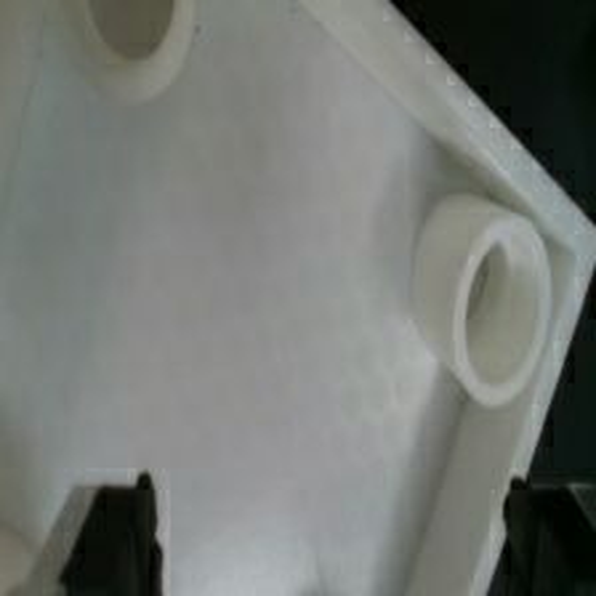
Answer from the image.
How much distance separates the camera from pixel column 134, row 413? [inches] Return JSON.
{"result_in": 5.3}
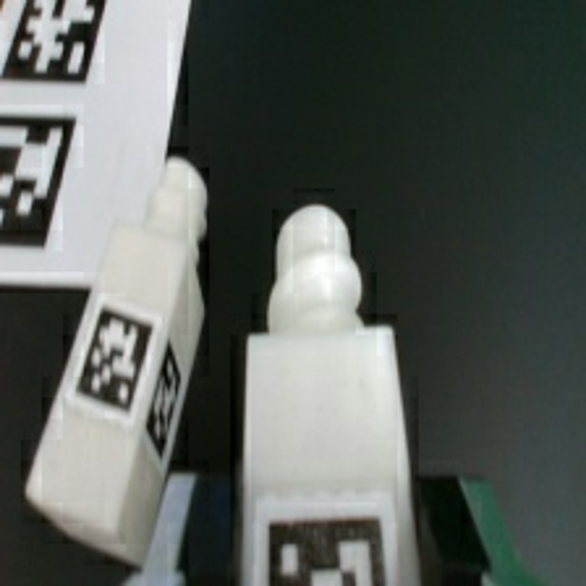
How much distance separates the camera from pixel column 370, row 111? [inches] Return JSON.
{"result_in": 8.4}
